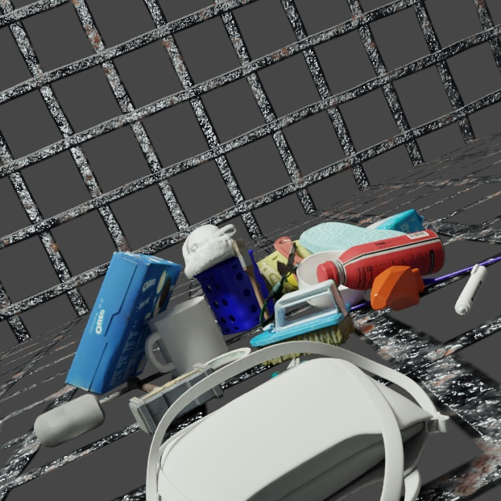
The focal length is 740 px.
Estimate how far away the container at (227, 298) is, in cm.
123.7
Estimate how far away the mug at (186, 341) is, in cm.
109.8
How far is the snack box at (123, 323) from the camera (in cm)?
111.4
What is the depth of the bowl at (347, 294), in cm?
106.4
